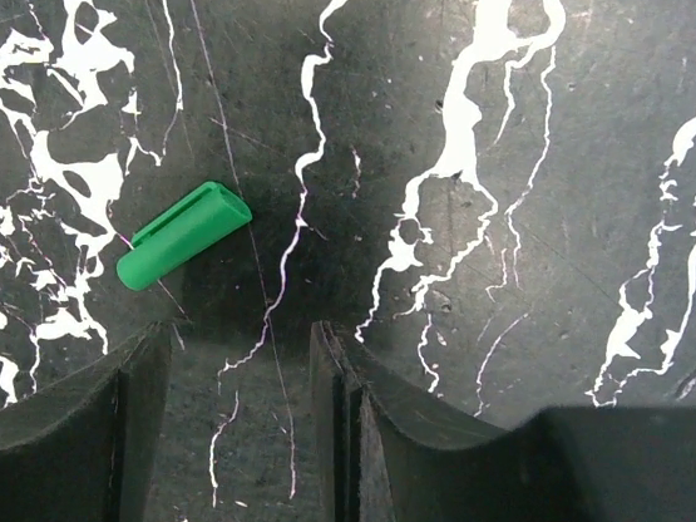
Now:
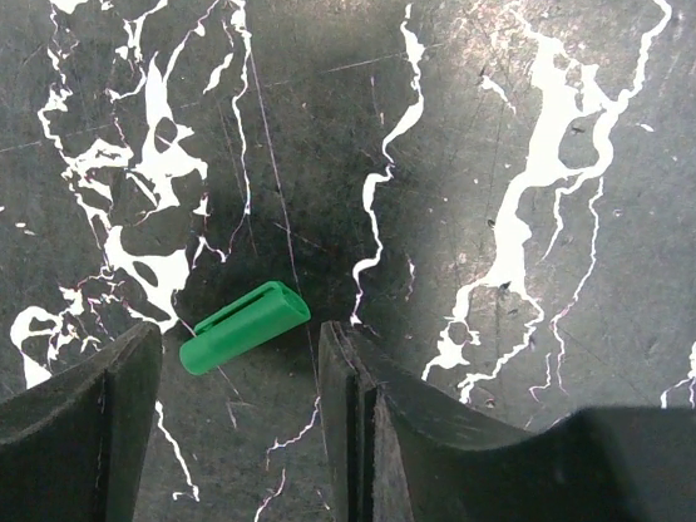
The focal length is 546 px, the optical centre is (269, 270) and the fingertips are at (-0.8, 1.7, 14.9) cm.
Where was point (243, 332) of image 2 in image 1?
[182, 241]
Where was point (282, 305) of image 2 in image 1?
[222, 208]
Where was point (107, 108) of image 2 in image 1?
out of view
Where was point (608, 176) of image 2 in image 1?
[560, 45]
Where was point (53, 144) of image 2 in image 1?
out of view
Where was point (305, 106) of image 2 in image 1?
out of view
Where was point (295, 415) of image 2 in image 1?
[245, 333]
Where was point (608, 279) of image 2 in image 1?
[563, 162]
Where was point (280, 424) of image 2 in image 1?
[229, 343]
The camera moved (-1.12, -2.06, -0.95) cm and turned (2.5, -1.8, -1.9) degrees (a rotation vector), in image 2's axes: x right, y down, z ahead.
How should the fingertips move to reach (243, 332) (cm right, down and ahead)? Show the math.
Match in image 1: (182, 241)
Lens distortion: small
Corrected for the turn = (182, 241) rotated by (-2.5, 1.8, 1.9) degrees = (200, 262)
Shift in y = 262 - 332 = -70 px
Pixels from centre = 262 - 270 = -8 px
Depth = (focal length * move down - pixels from centre * move ahead) / shift = (546 * (-2.06) - (-8) * (-0.95)) / (-70) = (-1124.76 - 7.6) / (-70) = -1132.36 / (-70) = 16.2 cm
Right of the camera = (x - centre x) * depth / focal length = (243 - 269) * 16.2 / 546 = -0.8 cm
Down from the camera = (y - centre y) * depth / focal length = (332 - 270) * 16.2 / 546 = 1.8 cm
From the fingertips = (right, down, depth) - fingertips = (-0.8, 1.8, 16.2) - (-0.8, 1.7, 14.9) = (0.0, 0.1, 1.3) cm
Between the fingers? maybe
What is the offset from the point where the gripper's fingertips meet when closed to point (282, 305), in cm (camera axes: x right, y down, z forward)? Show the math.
Match in image 1: (222, 208)
Lens distortion: small
Corrected for the turn = (222, 208) rotated by (-2.5, 1.8, 1.9) degrees = (241, 231)
Shift in y = 231 - 305 = -74 px
Pixels from centre = 231 - 270 = -39 px
Depth = (focal length * move down - pixels from centre * move ahead) / shift = (546 * (-2.06) - (-39) * (-0.95)) / (-74) = (-1124.76 - 37.05) / (-74) = -1161.81 / (-74) = 15.7 cm
Right of the camera = (x - centre x) * depth / focal length = (282 - 269) * 15.7 / 546 = 0.4 cm
Down from the camera = (y - centre y) * depth / focal length = (305 - 270) * 15.7 / 546 = 1.0 cm
From the fingertips = (right, down, depth) - fingertips = (0.4, 1.0, 15.7) - (-0.8, 1.7, 14.9) = (1.2, -0.7, 0.8) cm
Between the fingers? maybe
